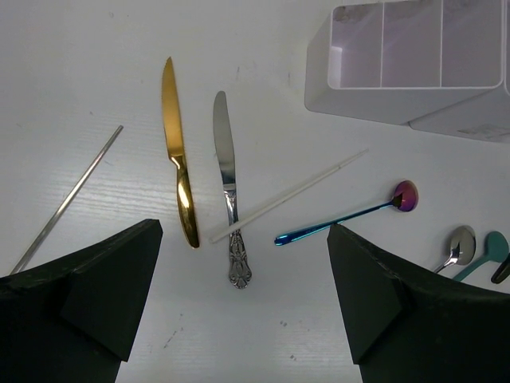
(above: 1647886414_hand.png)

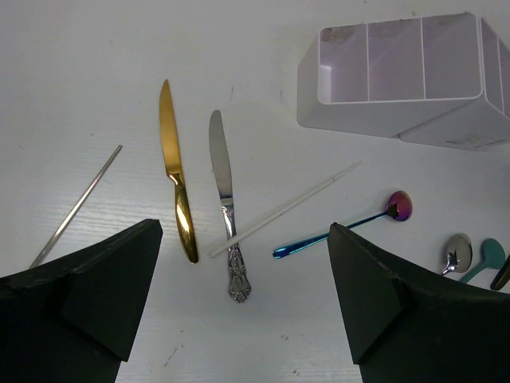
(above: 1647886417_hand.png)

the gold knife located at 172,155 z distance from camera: 36.2 cm
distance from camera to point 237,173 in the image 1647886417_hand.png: 37.8 cm
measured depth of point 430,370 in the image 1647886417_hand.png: 6.8 cm
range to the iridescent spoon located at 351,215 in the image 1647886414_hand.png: 39.1 cm
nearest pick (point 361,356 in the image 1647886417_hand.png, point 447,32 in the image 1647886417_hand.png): point 361,356 in the image 1647886417_hand.png
